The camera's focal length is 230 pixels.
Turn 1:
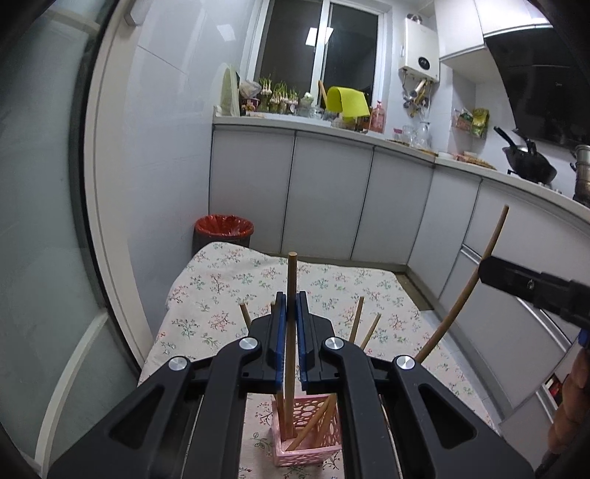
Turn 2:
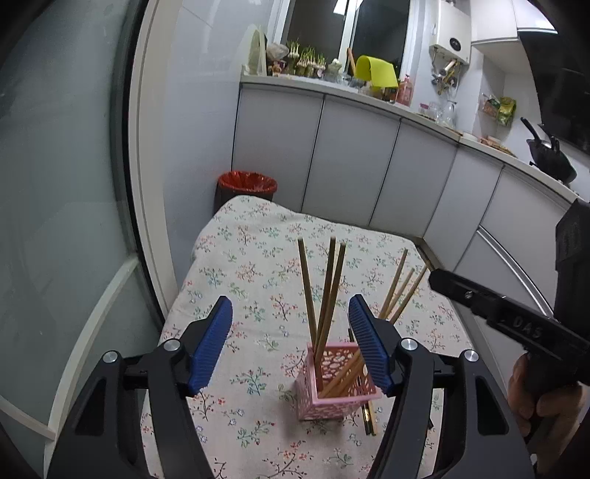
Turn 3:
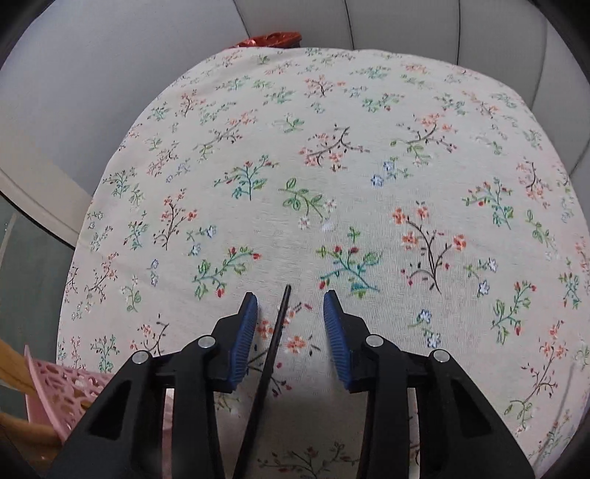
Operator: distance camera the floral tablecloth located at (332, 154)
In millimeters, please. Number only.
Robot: 169
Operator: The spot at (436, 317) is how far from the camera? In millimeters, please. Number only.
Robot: 103
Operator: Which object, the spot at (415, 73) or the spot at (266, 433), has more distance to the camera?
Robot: spot at (415, 73)
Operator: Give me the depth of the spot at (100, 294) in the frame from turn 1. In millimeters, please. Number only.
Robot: 218
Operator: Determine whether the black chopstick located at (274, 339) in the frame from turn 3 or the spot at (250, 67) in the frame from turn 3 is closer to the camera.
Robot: black chopstick located at (274, 339) in the frame from turn 3
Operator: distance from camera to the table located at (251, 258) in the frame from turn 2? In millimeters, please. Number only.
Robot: 495
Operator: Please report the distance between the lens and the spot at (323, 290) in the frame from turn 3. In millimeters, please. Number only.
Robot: 127
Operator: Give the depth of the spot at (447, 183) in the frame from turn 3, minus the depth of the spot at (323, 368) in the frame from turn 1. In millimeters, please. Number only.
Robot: 65
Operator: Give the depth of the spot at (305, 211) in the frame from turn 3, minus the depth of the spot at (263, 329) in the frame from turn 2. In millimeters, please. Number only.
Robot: -205
